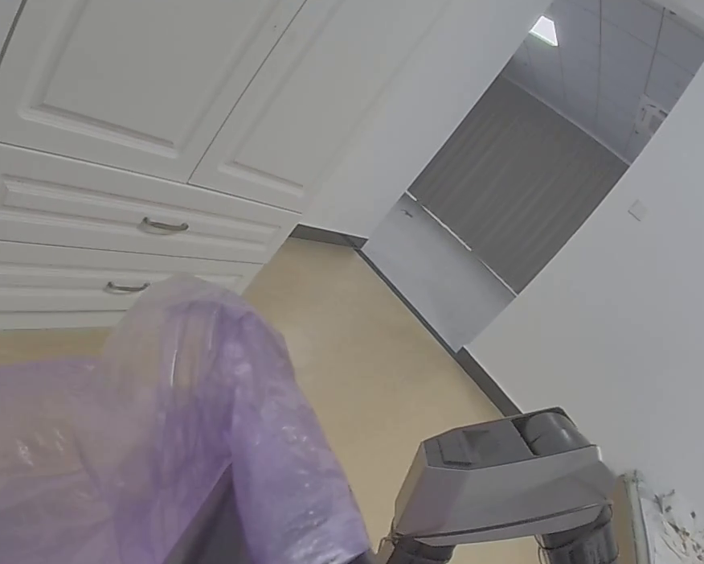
Input: What depth would a depth sensor at the camera report for point (173, 235), in centimetres?
Output: 82.2 centimetres
Input: How much distance separates the camera from point (359, 254), in centimetres?
Output: 277.6 centimetres
Input: How far from the camera would you say point (5, 200) is, in centimetres?
Output: 49.5 centimetres
Input: Estimate the camera's range to point (276, 31). Measure in centimetres.
Output: 62.7 centimetres
Input: Point (583, 330): how much farther than point (38, 137), in centimetres?
Output: 165.4 centimetres
Input: What is the direct line distance between point (276, 31) and point (359, 254), in centimetres?
Output: 216.9 centimetres
Input: Depth to point (622, 228), please. Measure in centimetres.
Output: 202.6 centimetres
